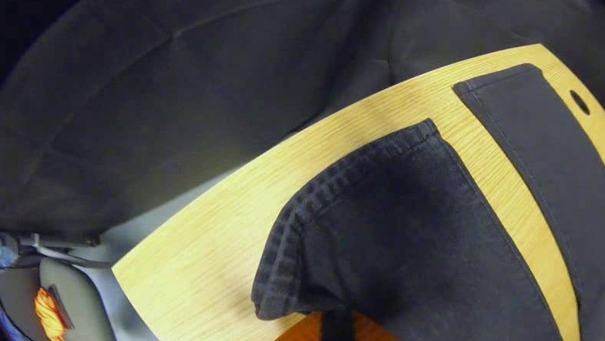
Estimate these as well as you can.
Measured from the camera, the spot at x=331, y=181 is 0.17 m away.
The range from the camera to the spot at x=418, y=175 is 0.17 m.
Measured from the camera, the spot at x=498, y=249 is 0.14 m away.
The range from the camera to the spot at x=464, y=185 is 0.17 m.
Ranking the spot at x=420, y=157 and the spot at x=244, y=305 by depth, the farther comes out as the spot at x=420, y=157.
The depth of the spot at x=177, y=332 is 0.14 m.
